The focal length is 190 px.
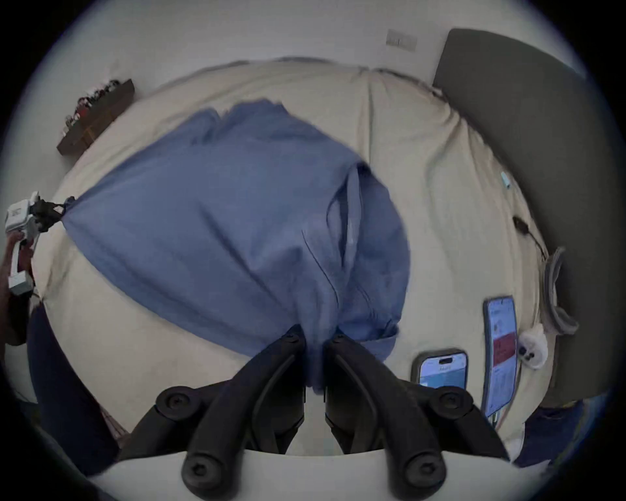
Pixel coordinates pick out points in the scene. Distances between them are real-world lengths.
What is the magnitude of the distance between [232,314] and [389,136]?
36.4 cm

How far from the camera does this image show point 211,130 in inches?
9.09

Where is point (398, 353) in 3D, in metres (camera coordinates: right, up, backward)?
(0.079, -0.095, -0.142)

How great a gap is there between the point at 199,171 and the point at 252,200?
97 millimetres

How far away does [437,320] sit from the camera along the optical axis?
15.5 cm

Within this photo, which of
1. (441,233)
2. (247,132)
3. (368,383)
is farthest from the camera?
(247,132)

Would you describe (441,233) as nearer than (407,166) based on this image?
Yes

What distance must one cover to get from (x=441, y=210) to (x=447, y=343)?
170mm

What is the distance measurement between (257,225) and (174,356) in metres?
0.15

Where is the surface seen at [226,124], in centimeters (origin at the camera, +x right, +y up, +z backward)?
(-14.5, 21.3, -24.2)

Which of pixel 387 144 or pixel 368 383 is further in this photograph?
pixel 387 144

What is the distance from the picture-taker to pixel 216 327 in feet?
0.44

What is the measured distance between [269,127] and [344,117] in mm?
159

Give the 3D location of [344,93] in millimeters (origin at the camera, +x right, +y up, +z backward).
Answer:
(85, 423, -376)

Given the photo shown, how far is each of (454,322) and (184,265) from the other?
0.28 metres

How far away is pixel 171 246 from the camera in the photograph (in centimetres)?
14.9

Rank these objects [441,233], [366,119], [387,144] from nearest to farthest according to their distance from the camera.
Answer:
[441,233]
[387,144]
[366,119]

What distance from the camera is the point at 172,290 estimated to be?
0.450ft

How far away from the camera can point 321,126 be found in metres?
0.28

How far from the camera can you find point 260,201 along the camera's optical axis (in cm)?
16.4

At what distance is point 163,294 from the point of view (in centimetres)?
13.6

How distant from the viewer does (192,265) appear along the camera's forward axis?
0.15 meters

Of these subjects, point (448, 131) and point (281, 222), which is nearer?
point (281, 222)
